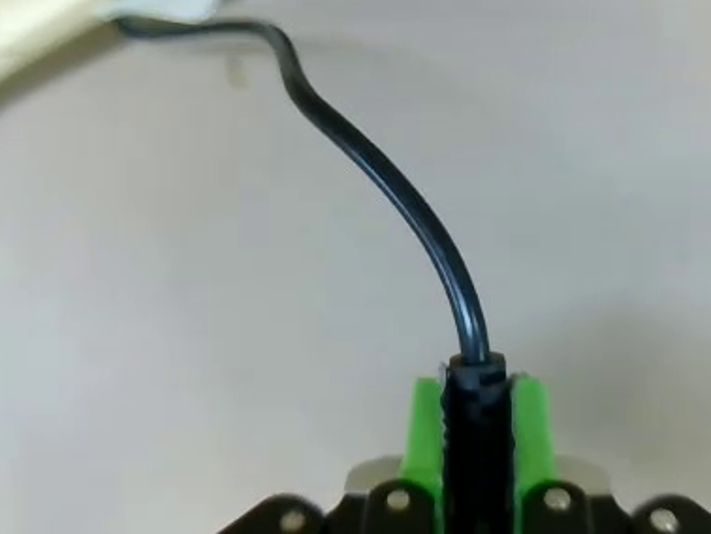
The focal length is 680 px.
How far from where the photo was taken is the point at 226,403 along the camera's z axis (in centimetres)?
33.6

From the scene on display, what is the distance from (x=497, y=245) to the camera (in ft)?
0.897

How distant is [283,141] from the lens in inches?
12.26

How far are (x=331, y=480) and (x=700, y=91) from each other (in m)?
0.238

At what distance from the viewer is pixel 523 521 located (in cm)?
9.6

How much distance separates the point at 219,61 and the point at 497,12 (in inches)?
5.51

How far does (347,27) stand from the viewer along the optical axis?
294 mm

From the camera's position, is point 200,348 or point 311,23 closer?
point 311,23

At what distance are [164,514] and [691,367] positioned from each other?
0.942 ft

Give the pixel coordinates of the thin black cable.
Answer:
(395,190)

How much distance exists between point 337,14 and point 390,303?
0.436ft

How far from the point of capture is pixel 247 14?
31.6 centimetres

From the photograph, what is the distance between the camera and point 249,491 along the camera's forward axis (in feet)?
1.099

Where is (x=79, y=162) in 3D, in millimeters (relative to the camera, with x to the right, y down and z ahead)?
(-160, -58, 368)

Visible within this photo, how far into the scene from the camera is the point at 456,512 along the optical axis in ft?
0.429

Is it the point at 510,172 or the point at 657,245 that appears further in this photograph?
the point at 510,172

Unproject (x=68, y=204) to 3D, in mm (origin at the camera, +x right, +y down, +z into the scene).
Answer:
(-169, -35, 375)

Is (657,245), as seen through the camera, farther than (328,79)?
No
